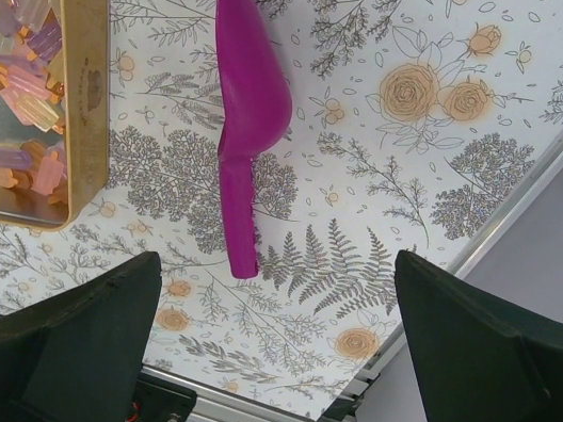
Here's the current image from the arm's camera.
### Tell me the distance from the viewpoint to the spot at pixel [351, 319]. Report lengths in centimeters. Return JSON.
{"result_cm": 38.5}

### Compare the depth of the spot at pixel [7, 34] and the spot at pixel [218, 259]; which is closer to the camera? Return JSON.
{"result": "spot at pixel [7, 34]"}

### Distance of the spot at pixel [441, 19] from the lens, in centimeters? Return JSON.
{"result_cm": 26.0}

